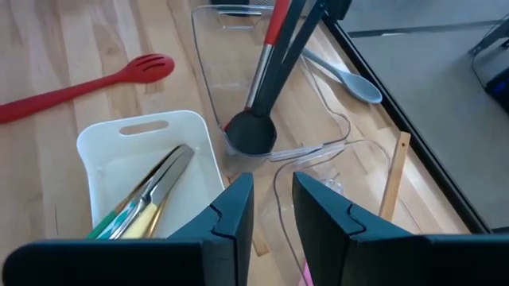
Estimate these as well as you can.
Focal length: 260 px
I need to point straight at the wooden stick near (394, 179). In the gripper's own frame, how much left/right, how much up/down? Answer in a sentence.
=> To center the wooden stick near (394, 179) on the tool axis, the gripper moves 167mm right and 104mm down.
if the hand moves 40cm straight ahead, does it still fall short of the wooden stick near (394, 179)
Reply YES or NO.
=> NO
